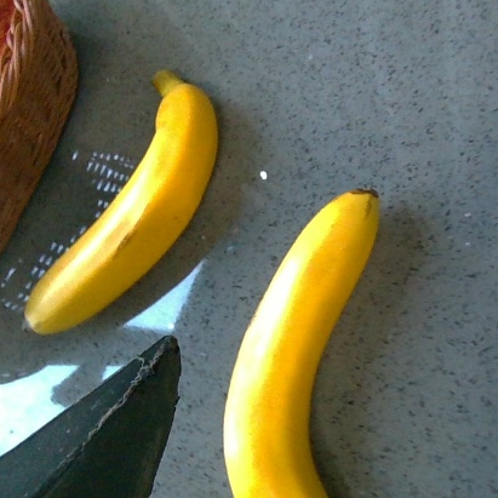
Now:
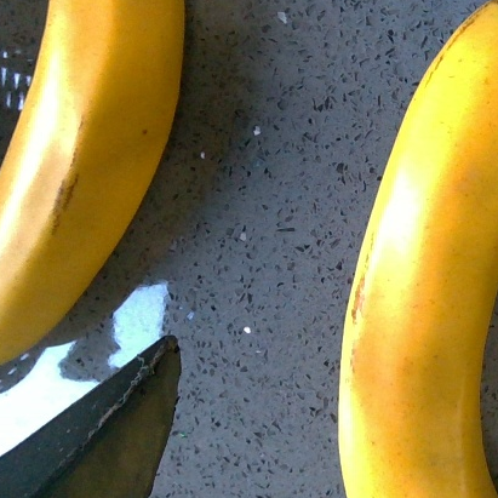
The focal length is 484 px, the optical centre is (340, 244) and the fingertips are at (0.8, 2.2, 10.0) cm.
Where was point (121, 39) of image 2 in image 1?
[178, 172]
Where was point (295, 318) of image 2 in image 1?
[229, 337]
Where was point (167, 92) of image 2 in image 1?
[194, 200]
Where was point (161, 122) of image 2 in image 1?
[186, 215]
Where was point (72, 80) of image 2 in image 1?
[147, 186]
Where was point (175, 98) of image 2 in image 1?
[197, 204]
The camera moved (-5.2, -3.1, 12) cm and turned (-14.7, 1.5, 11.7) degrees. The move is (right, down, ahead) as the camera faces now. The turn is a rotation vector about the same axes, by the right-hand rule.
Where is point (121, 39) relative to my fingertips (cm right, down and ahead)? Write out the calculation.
Match in image 1: (178, 172)
Lens distortion: small
Without the rotation = (178, 172) rotated by (14.7, -1.5, -11.7) degrees = (127, 76)
Disparity in y = 76 - 39 = 37 px
Pixels from centre = 76 - 244 = -168 px
Depth = (focal length · move down - pixels from centre · move ahead) / disparity = (484 · (-3.1) - (-168) · 12) / 37 = (-1500.4 - (-2016)) / 37 = 515.6 / 37 = 13.9 cm
Right of the camera = (x - centre x) · depth / focal length = (121 - 340) · 13.9 / 484 = -6.3 cm
Down from the camera = (y - centre y) · depth / focal length = (39 - 244) · 13.9 / 484 = -5.9 cm
Offset = (right, down, depth) - fingertips = (-6.3, -5.9, 13.9) - (0.8, 2.2, 10.0) = (-7.1, -8.1, 3.9) cm
Would closing now pinch that exact spot? no
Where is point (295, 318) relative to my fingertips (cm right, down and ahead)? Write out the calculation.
Match in image 1: (229, 337)
Lens distortion: small
Without the rotation = (229, 337) rotated by (14.7, -1.5, -11.7) degrees = (226, 234)
Disparity in y = 234 - 318 = -84 px
Pixels from centre = 234 - 244 = -10 px
Depth = (focal length · move down - pixels from centre · move ahead) / disparity = (484 · (-3.1) - (-10) · 12) / (-84) = (-1500.4 - (-120)) / (-84) = -1380.4 / (-84) = 16.4 cm
Right of the camera = (x - centre x) · depth / focal length = (295 - 340) · 16.4 / 484 = -1.5 cm
Down from the camera = (y - centre y) · depth / focal length = (318 - 244) · 16.4 / 484 = 2.5 cm
Offset = (right, down, depth) - fingertips = (-1.5, 2.5, 16.4) - (0.8, 2.2, 10.0) = (-2.3, 0.3, 6.4) cm
Would closing now pinch that exact spot? no
